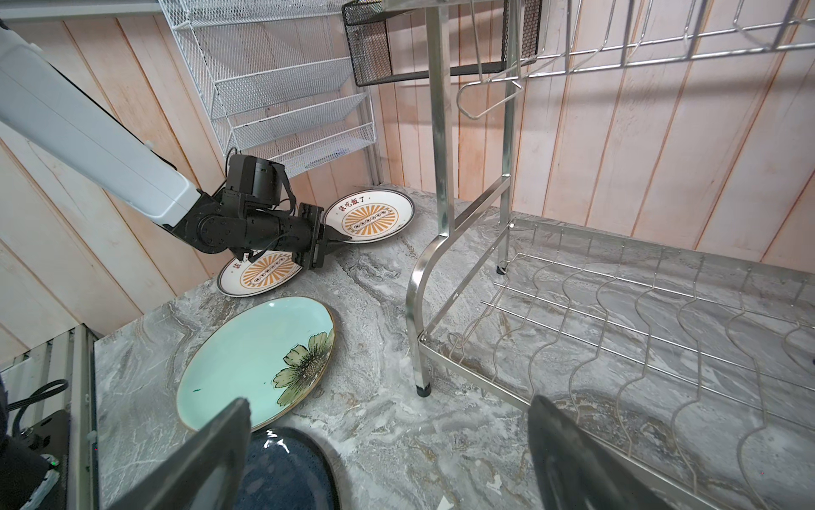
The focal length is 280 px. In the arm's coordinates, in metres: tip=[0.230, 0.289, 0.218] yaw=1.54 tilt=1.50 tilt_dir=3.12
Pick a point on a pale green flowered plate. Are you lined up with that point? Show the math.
Pale green flowered plate: at (261, 360)
Going straight down, the gripper lands: below the image
Gap right in the image ≈ -0.199 m
Gap up in the image ≈ 0.203 m
Image right, in the arm's axes = (cos(yaw), sin(yaw)) = (cos(1.54), sin(1.54)) = (0.031, 1.000)
Image up, in the arm's axes = (-sin(yaw), cos(yaw)) = (-1.000, 0.031)
Move = gap right × image right + gap up × image up = -0.199 × (0.031, 1.000) + 0.203 × (-1.000, 0.031) = (-0.209, -0.193) m
Target = tip + move = (0.230, 0.289) + (-0.209, -0.193) = (0.021, 0.096) m
Distance to move = √((-0.209)² + (-0.193)²) = 0.284 m
Lined up (within 0.02 m)? 0.284 ≥ 0.02, so no
